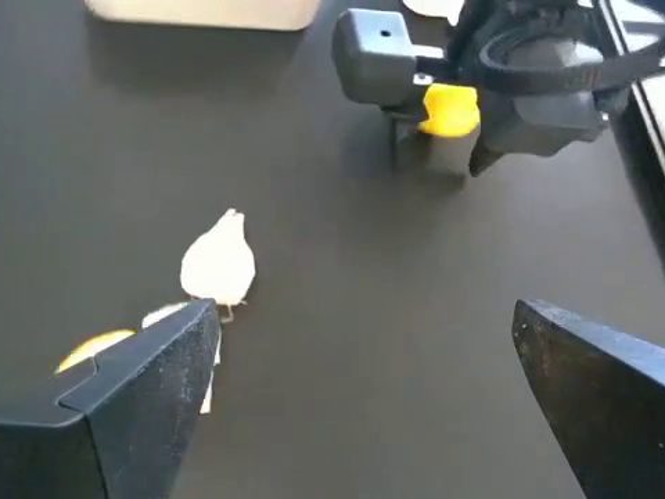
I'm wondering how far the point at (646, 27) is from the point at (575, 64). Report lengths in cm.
31.4 centimetres
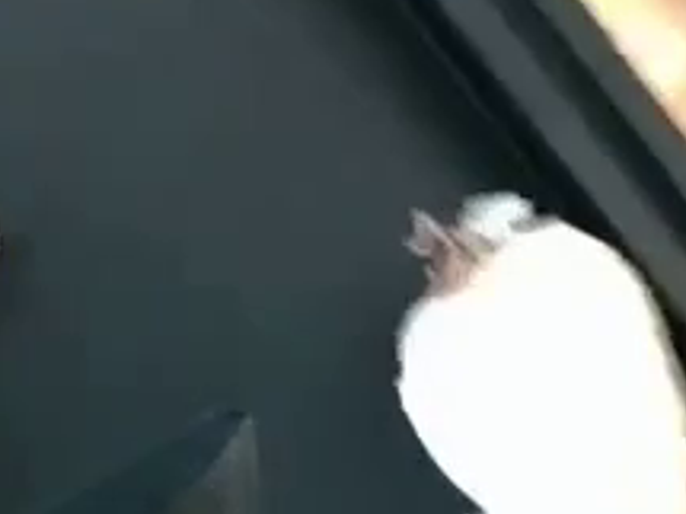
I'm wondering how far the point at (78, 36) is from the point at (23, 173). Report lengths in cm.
2.6 centimetres
